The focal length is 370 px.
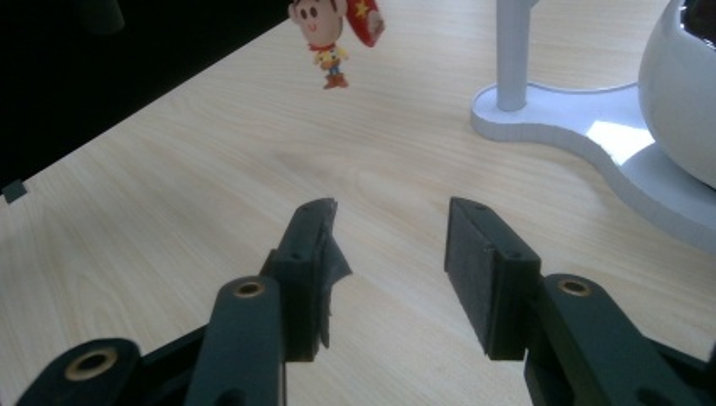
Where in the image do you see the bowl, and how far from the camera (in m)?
[686, 102], 0.149 m

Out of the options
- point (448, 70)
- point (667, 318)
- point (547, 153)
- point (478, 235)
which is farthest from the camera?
point (448, 70)

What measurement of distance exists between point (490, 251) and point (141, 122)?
0.498 meters

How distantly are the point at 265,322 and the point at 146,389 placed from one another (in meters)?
0.022

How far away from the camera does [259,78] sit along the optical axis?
45.7 cm

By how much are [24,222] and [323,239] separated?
43.0cm

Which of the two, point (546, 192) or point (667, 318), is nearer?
point (667, 318)

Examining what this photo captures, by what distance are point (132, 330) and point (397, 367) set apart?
17.3cm

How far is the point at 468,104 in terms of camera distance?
1.004 feet

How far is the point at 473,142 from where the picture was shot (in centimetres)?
27.1

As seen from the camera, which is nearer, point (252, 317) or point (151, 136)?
point (252, 317)

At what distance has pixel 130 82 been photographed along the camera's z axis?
1.742ft

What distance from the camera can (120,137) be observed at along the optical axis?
443 millimetres

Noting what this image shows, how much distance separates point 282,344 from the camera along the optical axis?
0.061 metres

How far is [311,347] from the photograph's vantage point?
0.248 ft

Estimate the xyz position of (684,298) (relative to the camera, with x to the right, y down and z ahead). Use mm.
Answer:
(145, 42, 162)

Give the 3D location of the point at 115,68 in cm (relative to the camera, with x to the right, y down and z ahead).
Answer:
(-34.1, -18.9, 51.4)

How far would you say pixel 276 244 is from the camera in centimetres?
25.2
